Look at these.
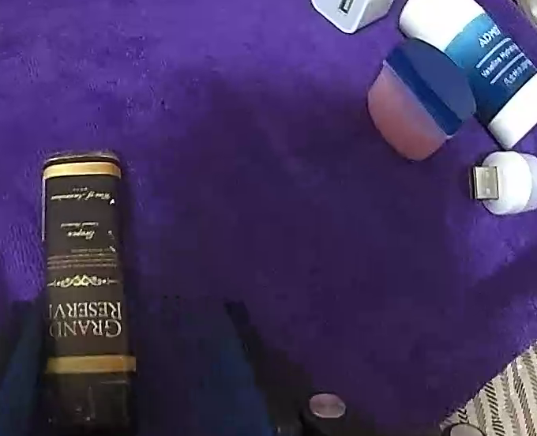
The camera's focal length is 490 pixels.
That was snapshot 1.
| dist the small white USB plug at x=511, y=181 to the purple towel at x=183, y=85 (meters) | 0.127 |
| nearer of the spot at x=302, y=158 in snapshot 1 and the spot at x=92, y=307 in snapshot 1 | spot at x=92, y=307 in snapshot 1 |
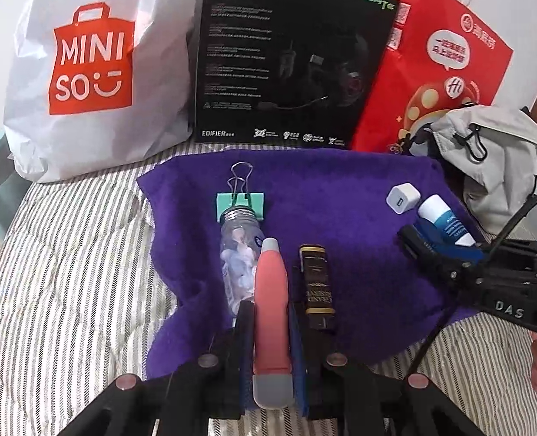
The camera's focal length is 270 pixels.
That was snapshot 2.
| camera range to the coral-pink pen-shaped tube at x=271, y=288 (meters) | 0.122 |
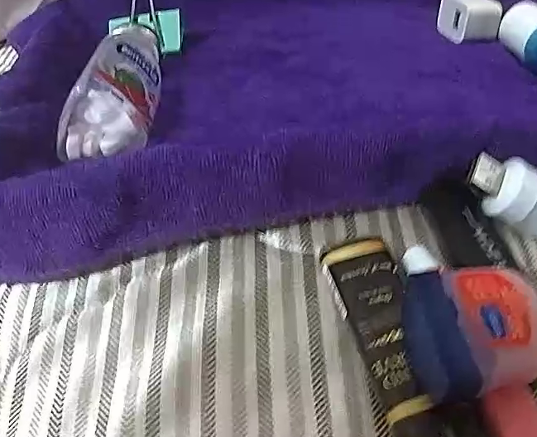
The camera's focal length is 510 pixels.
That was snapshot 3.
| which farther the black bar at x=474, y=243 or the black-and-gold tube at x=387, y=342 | black bar |
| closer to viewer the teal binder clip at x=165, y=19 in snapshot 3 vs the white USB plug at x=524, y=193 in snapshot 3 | white USB plug |
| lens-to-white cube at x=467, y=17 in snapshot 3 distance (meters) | 0.272 |
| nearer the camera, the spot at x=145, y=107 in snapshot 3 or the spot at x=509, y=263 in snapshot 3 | spot at x=509, y=263 in snapshot 3 |
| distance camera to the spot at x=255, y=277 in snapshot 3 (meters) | 0.167 |
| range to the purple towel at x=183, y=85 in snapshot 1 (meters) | 0.166 |
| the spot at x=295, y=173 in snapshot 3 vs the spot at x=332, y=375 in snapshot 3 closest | spot at x=332, y=375 in snapshot 3 |
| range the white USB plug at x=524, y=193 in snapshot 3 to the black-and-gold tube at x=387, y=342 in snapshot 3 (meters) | 0.075 |
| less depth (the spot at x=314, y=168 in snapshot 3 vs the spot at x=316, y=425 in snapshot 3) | spot at x=316, y=425 in snapshot 3 |
